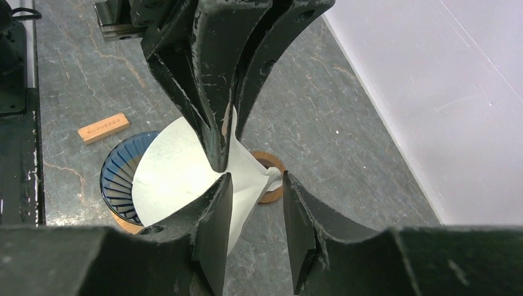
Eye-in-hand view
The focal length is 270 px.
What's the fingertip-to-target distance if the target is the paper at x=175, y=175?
6.5 centimetres
